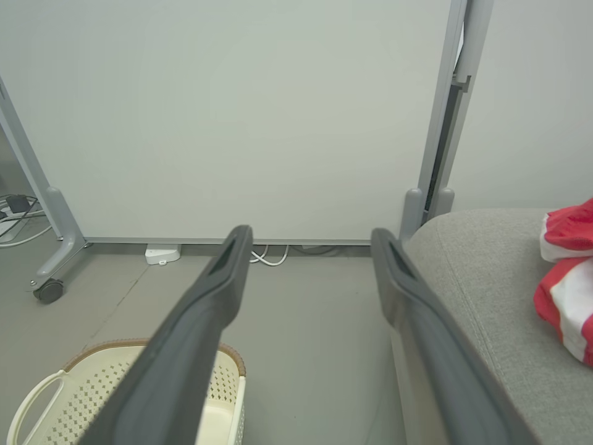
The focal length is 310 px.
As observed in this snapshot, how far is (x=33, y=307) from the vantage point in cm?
77.5

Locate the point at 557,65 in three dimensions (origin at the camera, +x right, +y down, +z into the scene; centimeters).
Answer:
(50.7, -30.6, 53.3)

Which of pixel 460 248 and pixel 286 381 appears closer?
pixel 460 248

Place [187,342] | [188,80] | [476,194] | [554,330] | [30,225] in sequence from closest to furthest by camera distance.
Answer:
[187,342] < [554,330] < [188,80] < [476,194] < [30,225]

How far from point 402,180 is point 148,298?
70.0 centimetres

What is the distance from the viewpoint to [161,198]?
0.793 meters

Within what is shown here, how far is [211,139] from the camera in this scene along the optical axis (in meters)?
0.693

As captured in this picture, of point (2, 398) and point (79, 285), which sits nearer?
point (2, 398)

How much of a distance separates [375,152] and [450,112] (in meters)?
0.176

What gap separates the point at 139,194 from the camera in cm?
79.5

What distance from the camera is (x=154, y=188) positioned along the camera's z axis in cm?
77.8

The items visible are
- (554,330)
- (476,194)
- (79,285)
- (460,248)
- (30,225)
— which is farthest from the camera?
(30,225)

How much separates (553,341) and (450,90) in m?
0.528

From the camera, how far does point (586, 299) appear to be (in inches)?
8.33

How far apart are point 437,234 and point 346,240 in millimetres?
411

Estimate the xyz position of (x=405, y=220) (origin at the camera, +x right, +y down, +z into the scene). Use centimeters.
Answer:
(28.2, -0.6, 76.6)

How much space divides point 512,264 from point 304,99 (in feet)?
1.599

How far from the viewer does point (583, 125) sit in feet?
1.919

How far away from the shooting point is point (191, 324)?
0.071 meters

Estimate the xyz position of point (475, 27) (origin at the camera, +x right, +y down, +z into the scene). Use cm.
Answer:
(33.1, -36.3, 52.5)

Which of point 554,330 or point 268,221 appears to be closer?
point 554,330

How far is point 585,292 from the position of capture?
214 mm

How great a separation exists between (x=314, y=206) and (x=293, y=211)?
5.7 centimetres
